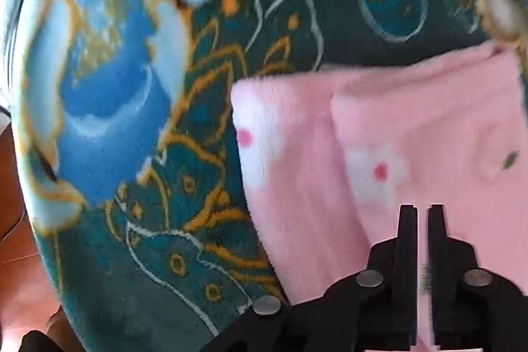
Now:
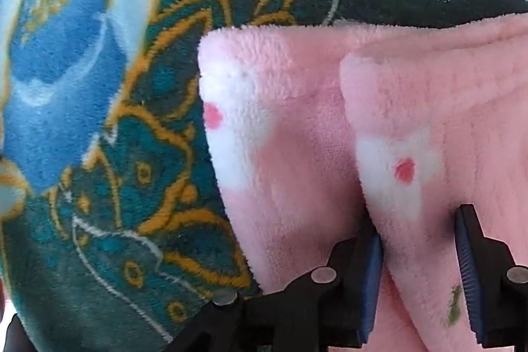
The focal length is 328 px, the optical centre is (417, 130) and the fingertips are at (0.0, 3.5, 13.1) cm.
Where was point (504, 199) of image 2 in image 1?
[457, 193]
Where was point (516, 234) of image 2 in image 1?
[467, 223]
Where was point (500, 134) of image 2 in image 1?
[449, 145]
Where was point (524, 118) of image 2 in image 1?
[468, 131]
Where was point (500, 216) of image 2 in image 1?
[451, 208]
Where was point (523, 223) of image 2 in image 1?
[474, 213]
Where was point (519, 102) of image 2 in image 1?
[463, 119]
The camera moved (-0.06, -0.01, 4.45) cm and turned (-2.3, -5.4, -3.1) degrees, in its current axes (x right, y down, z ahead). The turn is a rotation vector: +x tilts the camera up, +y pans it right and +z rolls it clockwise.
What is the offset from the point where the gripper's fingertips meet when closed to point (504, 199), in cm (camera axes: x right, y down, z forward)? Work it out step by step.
Same point in image 1: (457, 193)
Lens distortion: too large to triangulate
Depth by eye ≈ 14.2 cm
Right of the camera ≈ 3.9 cm
Down from the camera ≈ 3.1 cm
Offset = (right, down, depth) − fingertips = (3.9, 3.1, 14.2) − (0.0, 3.5, 13.1) = (3.9, -0.4, 1.1) cm
If I closed now, would that point be between the fingertips? maybe
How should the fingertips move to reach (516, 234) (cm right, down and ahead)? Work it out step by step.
Same point in image 1: (467, 223)
Lens distortion: too large to triangulate
Depth by eye ≈ 14.9 cm
Right of the camera ≈ 4.8 cm
Down from the camera ≈ 5.1 cm
Offset = (right, down, depth) − fingertips = (4.8, 5.1, 14.9) − (0.0, 3.5, 13.1) = (4.8, 1.6, 1.8) cm
If I closed now, would that point be between the fingertips? no
